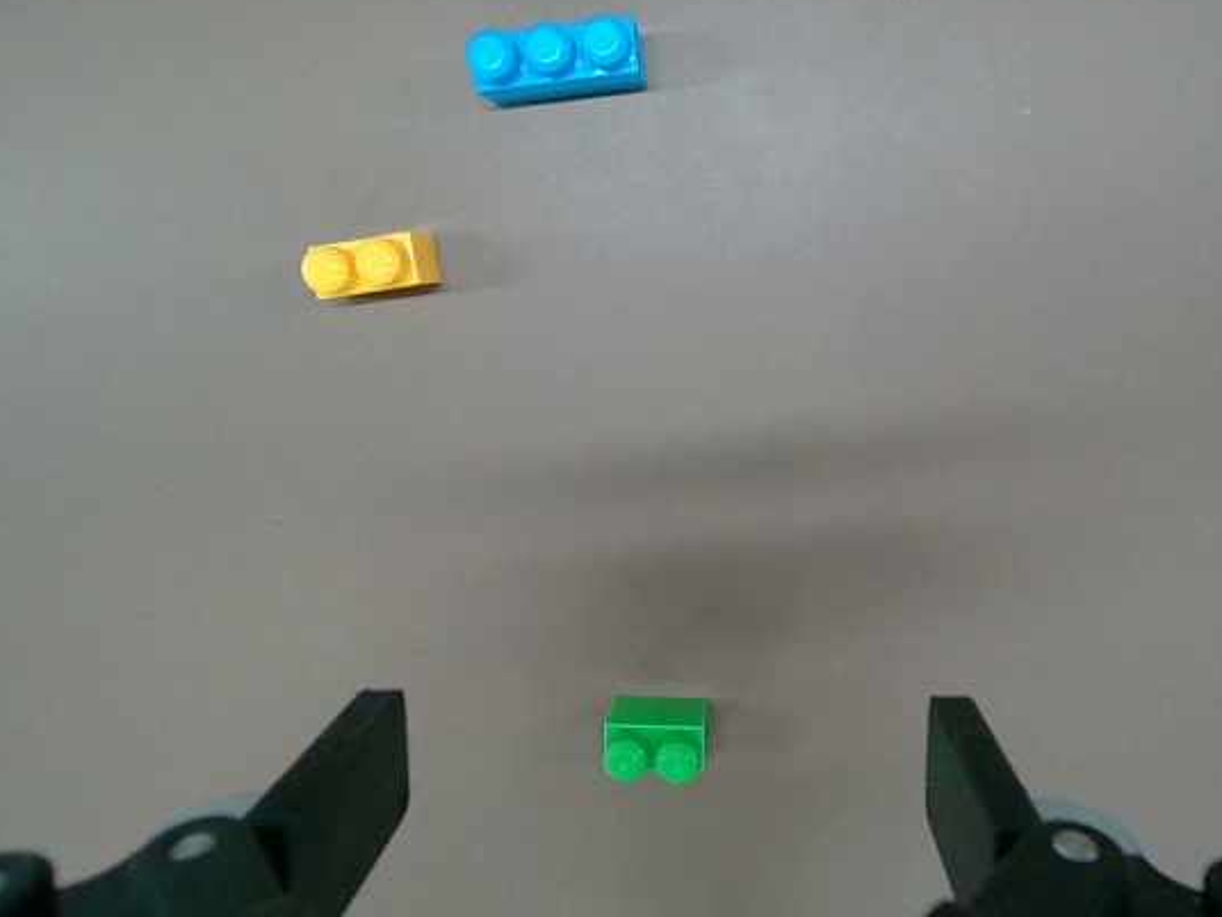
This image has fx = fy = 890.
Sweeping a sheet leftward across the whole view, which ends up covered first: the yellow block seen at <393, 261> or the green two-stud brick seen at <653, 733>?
the green two-stud brick
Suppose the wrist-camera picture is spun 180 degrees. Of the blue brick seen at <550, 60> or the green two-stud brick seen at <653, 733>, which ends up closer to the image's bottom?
the blue brick
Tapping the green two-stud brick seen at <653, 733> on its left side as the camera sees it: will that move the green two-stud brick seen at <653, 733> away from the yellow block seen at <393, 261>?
yes
